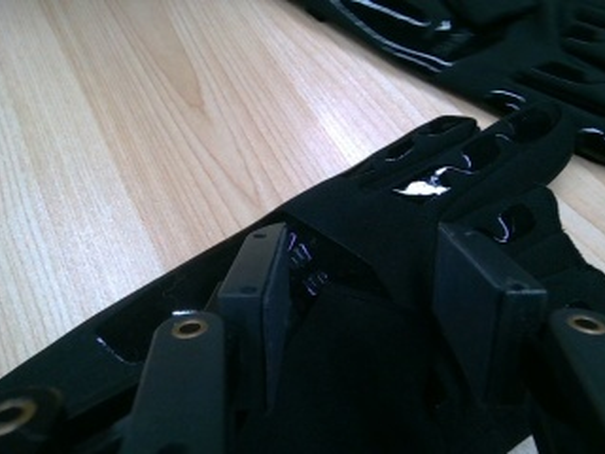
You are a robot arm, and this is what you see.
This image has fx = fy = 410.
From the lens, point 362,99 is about 17.0 centimetres away.
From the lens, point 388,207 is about 12.1 centimetres away.
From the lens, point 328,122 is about 16.5 centimetres away.
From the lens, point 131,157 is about 16.1 centimetres away.
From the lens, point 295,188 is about 15.2 centimetres away.
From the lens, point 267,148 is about 16.1 centimetres away.
